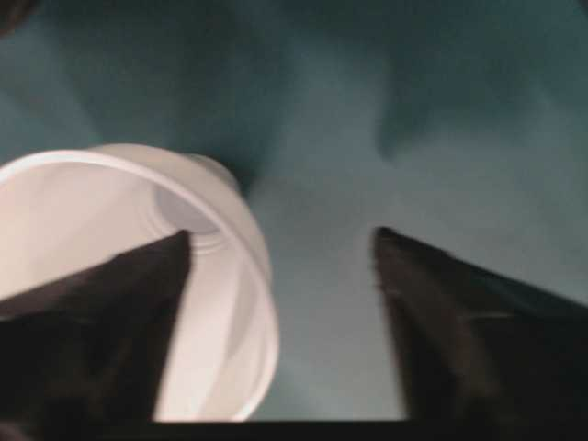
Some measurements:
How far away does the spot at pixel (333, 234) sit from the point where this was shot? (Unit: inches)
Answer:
About 8.0 inches
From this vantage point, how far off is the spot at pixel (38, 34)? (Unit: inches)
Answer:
About 7.2 inches
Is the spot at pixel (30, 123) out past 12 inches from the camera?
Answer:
No
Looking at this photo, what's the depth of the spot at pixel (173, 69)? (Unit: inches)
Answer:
About 7.2 inches
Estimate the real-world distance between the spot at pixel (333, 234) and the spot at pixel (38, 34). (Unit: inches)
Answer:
About 4.6 inches
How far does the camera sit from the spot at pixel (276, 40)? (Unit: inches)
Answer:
About 7.0 inches
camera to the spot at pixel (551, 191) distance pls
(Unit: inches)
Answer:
About 7.4 inches
